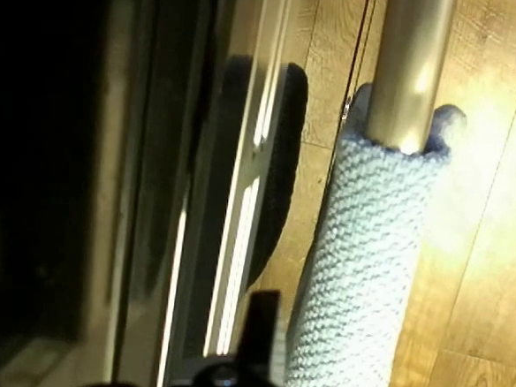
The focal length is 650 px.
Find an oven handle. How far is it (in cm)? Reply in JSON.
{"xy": [417, 33], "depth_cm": 21.9}
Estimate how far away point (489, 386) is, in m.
1.229
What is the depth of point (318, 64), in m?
1.043
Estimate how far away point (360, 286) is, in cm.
24.8
